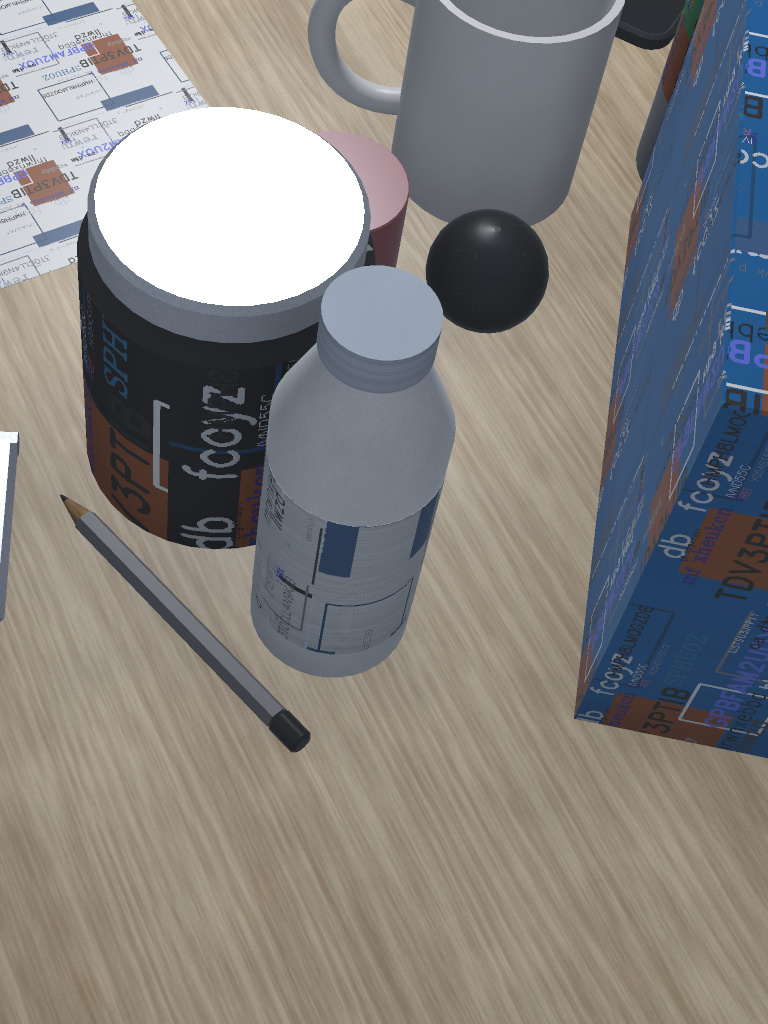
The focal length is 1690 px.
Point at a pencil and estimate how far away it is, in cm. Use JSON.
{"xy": [190, 628], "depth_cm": 51.1}
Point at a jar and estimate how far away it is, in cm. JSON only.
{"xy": [205, 307], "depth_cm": 44.0}
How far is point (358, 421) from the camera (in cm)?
42.1
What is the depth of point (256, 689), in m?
0.502
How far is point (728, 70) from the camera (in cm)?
47.4
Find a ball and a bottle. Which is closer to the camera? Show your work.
Ball: pixel (487, 270), depth ≈ 56.5 cm
Bottle: pixel (352, 477), depth ≈ 43.0 cm
Depths: 43.0 < 56.5
Closer to the camera: bottle
